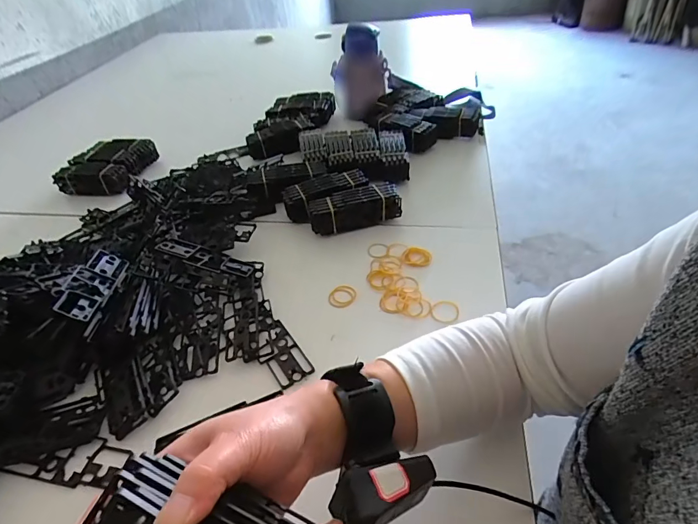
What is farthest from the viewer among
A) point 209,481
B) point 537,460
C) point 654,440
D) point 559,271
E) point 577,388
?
point 559,271

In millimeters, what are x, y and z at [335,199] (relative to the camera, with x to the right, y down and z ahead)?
(-19, -89, 592)

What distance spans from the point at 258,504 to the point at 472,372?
17.2 centimetres

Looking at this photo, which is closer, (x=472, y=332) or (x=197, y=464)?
(x=197, y=464)

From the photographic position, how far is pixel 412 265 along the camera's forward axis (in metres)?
0.534

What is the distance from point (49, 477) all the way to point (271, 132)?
0.611m

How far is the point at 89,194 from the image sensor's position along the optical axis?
2.520ft

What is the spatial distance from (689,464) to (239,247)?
1.628ft

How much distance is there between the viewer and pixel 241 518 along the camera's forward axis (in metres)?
0.196

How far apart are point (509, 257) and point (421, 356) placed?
1.451 metres

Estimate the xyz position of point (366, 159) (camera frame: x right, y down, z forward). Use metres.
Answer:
(0.029, -0.168, 0.682)

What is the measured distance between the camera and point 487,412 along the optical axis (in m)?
0.311

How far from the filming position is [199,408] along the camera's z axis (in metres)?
0.402

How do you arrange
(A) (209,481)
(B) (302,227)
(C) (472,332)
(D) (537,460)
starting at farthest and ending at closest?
1. (B) (302,227)
2. (D) (537,460)
3. (C) (472,332)
4. (A) (209,481)

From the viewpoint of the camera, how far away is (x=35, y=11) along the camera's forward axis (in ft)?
3.961

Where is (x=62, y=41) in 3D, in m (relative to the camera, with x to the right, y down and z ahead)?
(-0.895, -0.688, 1.300)

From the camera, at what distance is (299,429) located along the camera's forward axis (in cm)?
24.1

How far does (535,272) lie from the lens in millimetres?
1602

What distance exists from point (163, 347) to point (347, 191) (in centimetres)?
31.9

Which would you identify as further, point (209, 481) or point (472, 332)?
point (472, 332)

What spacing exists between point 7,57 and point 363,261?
1.256 meters

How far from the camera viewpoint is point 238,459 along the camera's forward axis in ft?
0.668

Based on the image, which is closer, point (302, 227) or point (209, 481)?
point (209, 481)
